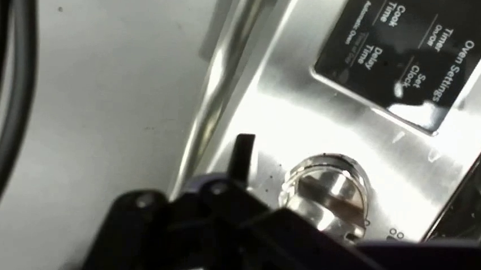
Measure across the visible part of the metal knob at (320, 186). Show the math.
Real size: about 4.9 cm
Opposite edges: (289, 171), (368, 210)
Size in pixels = sqrt((368 - 289)^2 + (210 - 171)^2) = 88 px
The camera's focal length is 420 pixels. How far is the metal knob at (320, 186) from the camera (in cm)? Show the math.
Depth = focal length * real size / size in pixels = 420 * 4.9 / 88 = 23.4 cm
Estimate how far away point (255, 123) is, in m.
0.238
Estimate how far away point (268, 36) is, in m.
0.232
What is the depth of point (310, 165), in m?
0.236
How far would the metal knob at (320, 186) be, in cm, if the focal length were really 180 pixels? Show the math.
Depth = focal length * real size / size in pixels = 180 * 4.9 / 88 = 10.0 cm
